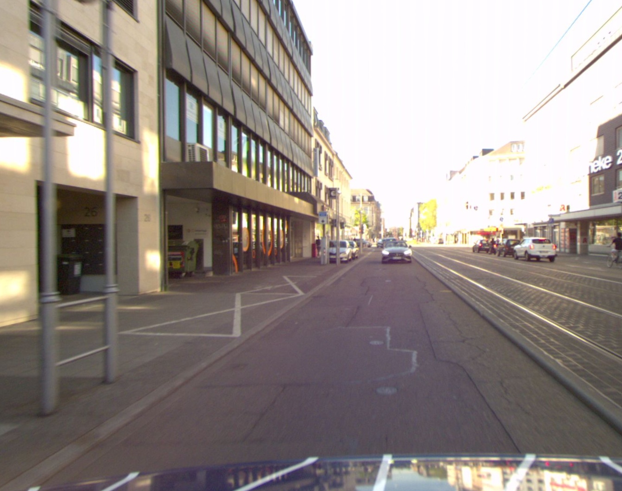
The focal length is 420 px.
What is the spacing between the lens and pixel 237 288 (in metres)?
14.8

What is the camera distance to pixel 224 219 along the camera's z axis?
714 inches

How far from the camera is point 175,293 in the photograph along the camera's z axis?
13.7 metres

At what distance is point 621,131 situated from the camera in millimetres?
26799

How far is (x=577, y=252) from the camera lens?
31.6 m

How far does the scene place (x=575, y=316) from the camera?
282 inches

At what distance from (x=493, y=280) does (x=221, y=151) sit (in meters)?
11.8

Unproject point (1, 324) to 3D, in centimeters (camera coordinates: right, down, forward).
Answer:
(-504, 133, 825)

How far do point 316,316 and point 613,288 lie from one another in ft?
27.8

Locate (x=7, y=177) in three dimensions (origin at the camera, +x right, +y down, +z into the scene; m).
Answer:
(-5.05, -1.18, 8.38)

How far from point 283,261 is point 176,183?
14.4 meters

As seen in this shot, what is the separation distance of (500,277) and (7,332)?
43.6 ft

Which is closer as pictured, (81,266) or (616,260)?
(81,266)

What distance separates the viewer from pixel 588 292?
10.1m

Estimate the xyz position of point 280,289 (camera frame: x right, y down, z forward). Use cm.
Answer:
(-82, 147, 1446)

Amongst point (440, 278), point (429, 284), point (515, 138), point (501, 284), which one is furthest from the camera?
point (515, 138)

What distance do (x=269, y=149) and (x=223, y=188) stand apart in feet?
34.8

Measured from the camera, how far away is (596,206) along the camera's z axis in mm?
27480

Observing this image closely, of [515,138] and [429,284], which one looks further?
[515,138]

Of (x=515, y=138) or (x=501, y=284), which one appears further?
(x=515, y=138)

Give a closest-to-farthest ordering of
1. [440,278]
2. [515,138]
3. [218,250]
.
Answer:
[440,278] → [218,250] → [515,138]

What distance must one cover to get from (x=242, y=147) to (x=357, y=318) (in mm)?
12750

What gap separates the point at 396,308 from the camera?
968 centimetres
